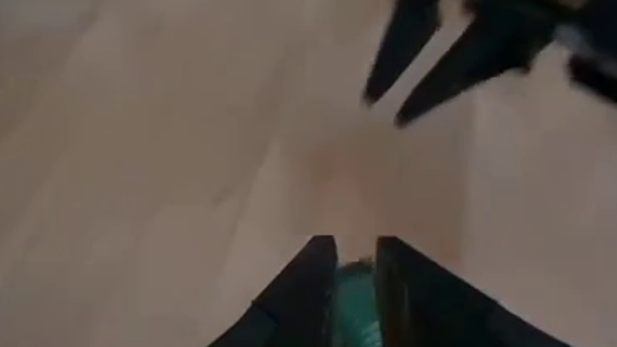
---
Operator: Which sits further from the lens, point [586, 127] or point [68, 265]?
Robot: Point [586, 127].
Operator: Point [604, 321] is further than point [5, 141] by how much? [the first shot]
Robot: 4.3 centimetres.
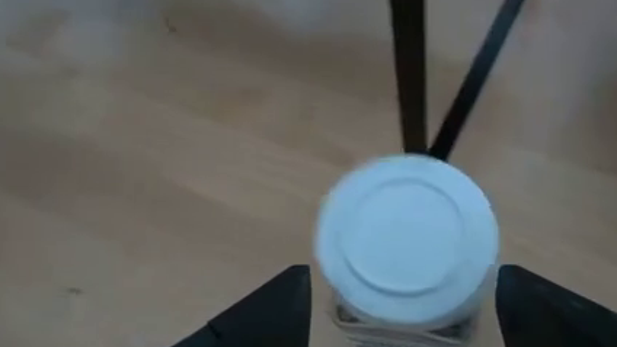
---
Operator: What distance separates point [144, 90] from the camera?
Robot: 30.8 centimetres.
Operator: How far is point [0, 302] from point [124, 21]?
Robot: 19.6 centimetres.
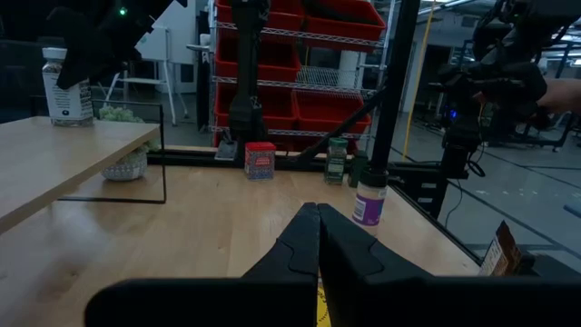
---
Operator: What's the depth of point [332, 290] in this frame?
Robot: 8.2 centimetres.
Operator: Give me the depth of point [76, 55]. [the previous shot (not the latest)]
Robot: 33.6 centimetres.
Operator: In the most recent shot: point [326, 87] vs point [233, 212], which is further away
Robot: Point [326, 87].
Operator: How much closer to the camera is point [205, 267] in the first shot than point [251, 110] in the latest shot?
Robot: 43.7 centimetres.
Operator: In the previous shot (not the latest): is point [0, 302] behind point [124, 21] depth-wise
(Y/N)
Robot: N.
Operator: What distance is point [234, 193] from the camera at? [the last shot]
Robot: 61.4 centimetres.
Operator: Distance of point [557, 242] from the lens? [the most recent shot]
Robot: 214.7 centimetres.
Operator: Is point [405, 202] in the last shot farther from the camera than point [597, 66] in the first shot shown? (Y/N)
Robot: Y.
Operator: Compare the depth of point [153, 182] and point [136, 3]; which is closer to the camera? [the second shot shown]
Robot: Point [153, 182].
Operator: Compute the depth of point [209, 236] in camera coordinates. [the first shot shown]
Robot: 27.7 centimetres.
